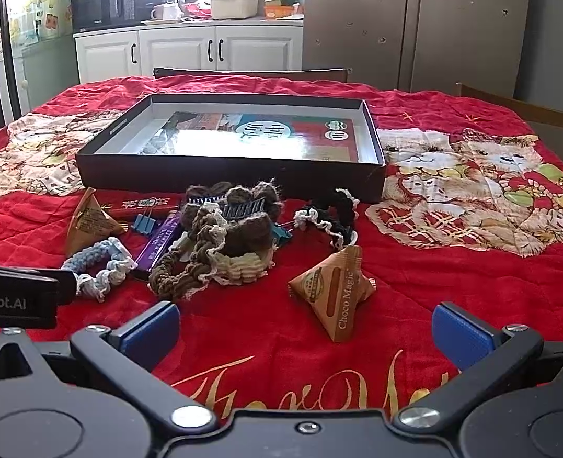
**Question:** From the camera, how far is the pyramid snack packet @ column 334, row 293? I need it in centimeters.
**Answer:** Its depth is about 23.4 cm.

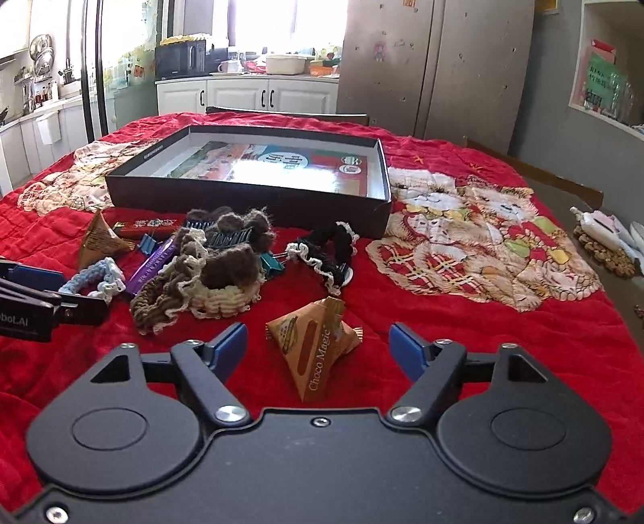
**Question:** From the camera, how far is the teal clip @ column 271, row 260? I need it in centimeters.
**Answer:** Its depth is about 23.6 cm.

